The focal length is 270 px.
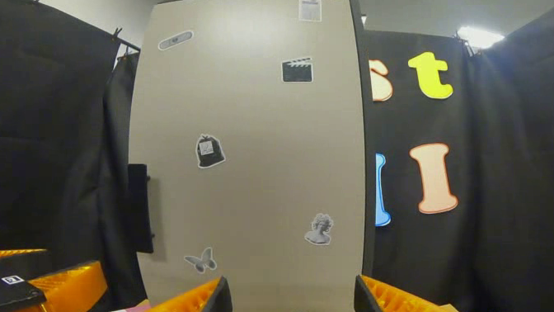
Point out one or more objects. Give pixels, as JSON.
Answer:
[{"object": "cabinet door", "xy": [256, 182]}]

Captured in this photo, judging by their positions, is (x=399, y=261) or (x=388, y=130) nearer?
(x=399, y=261)

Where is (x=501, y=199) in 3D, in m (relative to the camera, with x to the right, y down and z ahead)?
(0.873, 0.185, 0.745)

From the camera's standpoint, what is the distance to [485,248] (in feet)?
2.454

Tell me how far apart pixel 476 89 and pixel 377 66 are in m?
0.522

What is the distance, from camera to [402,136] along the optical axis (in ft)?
3.229

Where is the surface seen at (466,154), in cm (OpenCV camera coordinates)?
(79.7, -1.2, 91.5)

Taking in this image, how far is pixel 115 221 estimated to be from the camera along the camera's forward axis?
2.680 ft

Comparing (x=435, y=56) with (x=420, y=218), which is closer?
(x=420, y=218)

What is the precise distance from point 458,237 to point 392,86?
31.28 inches

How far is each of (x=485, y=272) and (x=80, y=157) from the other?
1681 millimetres

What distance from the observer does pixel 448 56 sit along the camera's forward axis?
3.652 ft

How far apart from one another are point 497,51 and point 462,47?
0.984ft

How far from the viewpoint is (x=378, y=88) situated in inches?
42.69

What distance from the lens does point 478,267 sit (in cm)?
74.3

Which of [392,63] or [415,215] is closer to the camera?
[415,215]

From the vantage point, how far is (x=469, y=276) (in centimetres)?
76.4

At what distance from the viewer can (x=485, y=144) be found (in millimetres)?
881
